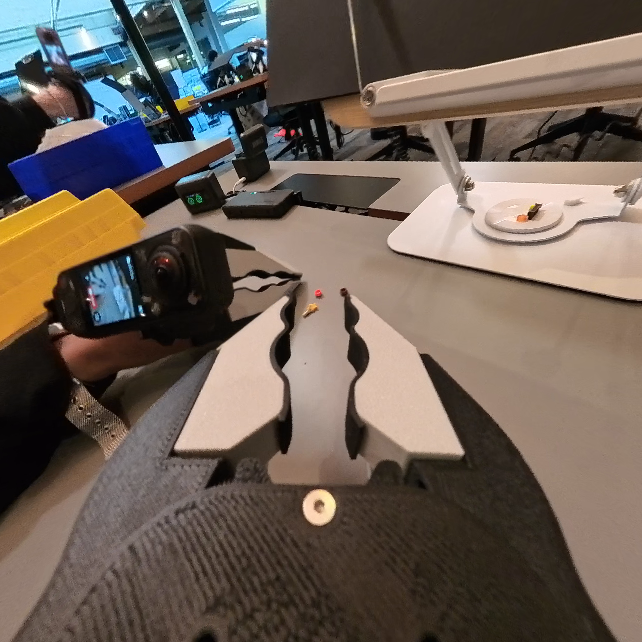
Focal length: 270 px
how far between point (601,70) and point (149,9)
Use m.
7.349
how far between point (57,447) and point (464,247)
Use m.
0.409
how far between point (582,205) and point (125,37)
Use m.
6.975
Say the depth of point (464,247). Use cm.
26.7
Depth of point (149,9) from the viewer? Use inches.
177.3
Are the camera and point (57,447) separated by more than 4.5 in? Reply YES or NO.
YES.
